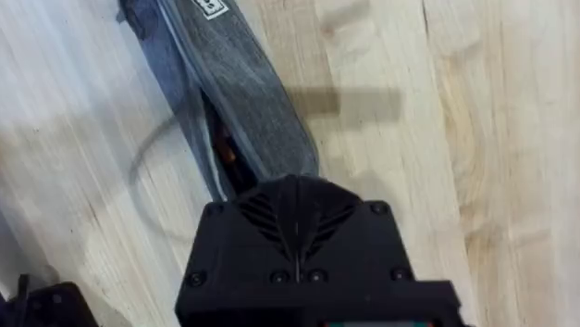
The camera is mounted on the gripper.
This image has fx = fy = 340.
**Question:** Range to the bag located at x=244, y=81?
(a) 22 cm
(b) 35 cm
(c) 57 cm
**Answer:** (a) 22 cm

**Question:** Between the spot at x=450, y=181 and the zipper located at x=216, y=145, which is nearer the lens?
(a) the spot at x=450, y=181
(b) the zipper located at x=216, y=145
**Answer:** (b) the zipper located at x=216, y=145

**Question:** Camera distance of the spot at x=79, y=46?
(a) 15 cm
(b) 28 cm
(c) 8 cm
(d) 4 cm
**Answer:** (b) 28 cm

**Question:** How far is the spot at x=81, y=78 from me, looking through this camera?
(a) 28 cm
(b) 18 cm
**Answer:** (a) 28 cm

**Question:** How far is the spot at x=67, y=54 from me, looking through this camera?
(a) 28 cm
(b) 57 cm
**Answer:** (a) 28 cm

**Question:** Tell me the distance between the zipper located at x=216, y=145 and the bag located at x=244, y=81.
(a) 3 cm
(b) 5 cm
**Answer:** (b) 5 cm

